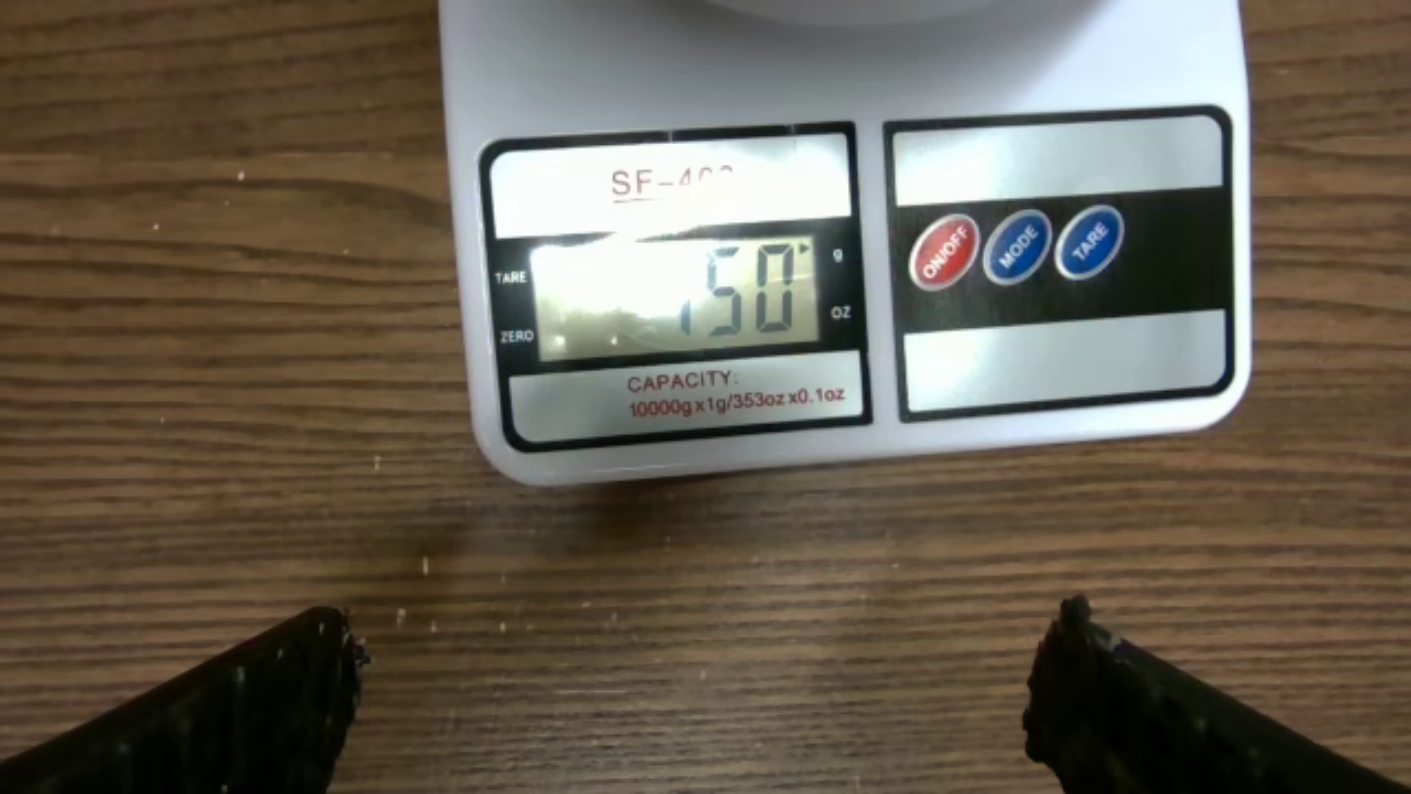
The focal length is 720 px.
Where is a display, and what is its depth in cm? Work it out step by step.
Pixel: (633, 298)
Opposite edges: (537, 302), (814, 283)
Size in the image = √((814 − 537)² + (302 − 283)²) = 278 px
Physical size ≈ 5.1 cm
Depth = focal length × physical size ÷ size in the image = 720 × 5.1 ÷ 278 = 13.2 cm
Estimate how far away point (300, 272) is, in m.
0.144
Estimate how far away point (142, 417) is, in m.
0.140
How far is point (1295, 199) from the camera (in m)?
0.160
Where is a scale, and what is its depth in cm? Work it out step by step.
Pixel: (854, 234)
Opposite edges: (457, 243), (1248, 235)
Size in the image = √((1248 − 457)² + (243 − 235)²) = 791 px
Physical size ≈ 15.0 cm
Depth = focal length × physical size ÷ size in the image = 720 × 15.0 ÷ 791 = 13.7 cm
